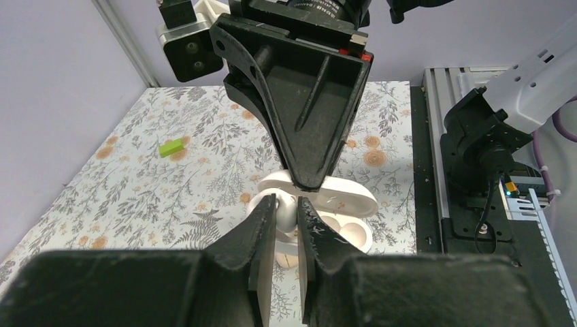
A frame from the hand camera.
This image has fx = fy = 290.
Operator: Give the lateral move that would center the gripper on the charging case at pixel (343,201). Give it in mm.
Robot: Right by 31 mm.
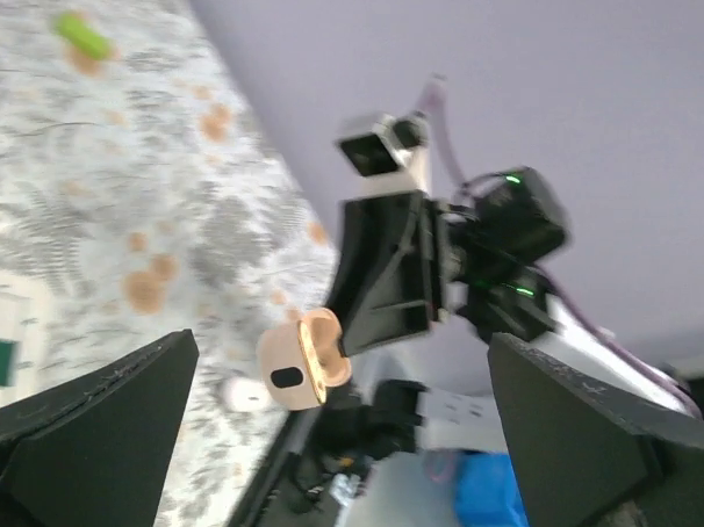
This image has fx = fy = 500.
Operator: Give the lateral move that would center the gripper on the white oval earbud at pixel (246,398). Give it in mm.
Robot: Left by 110 mm.
